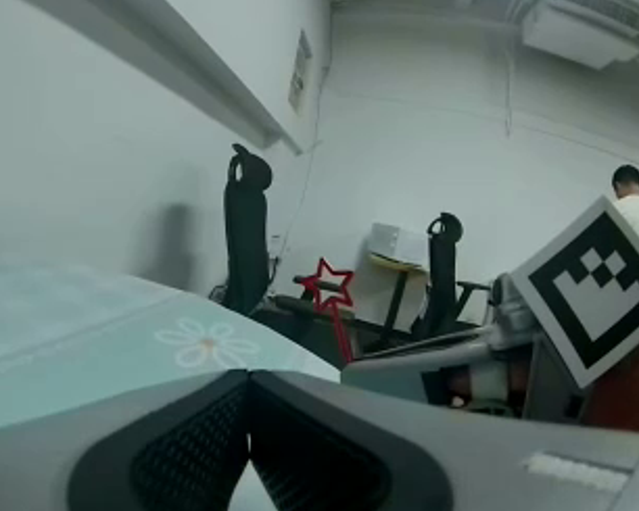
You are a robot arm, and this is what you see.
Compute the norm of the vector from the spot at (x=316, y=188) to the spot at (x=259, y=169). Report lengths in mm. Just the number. 1631
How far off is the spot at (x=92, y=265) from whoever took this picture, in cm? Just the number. 86.4
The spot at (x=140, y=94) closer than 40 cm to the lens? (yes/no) no
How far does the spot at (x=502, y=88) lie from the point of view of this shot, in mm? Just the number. 2557
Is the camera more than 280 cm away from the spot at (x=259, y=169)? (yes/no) no
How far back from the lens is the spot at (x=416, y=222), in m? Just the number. 2.773
